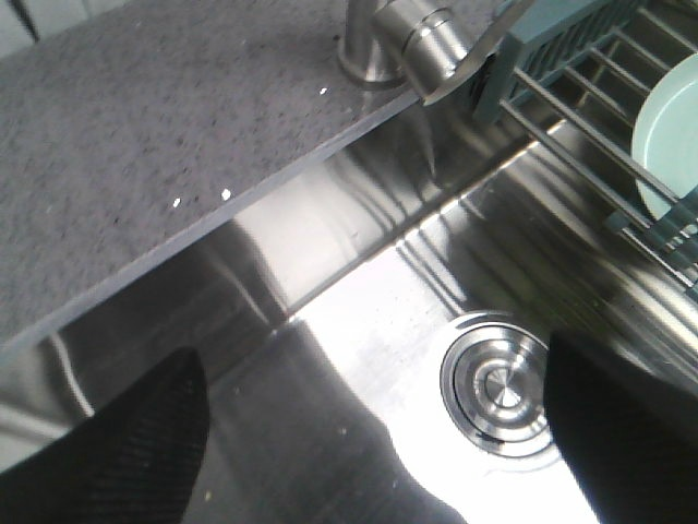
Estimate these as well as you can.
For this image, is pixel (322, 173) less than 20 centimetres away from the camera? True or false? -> False.
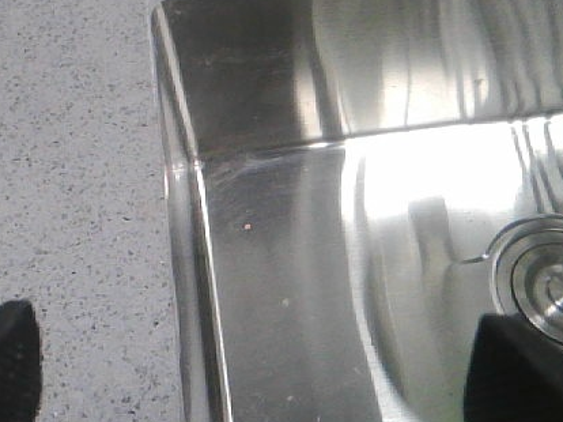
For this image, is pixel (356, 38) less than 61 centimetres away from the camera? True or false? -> True.
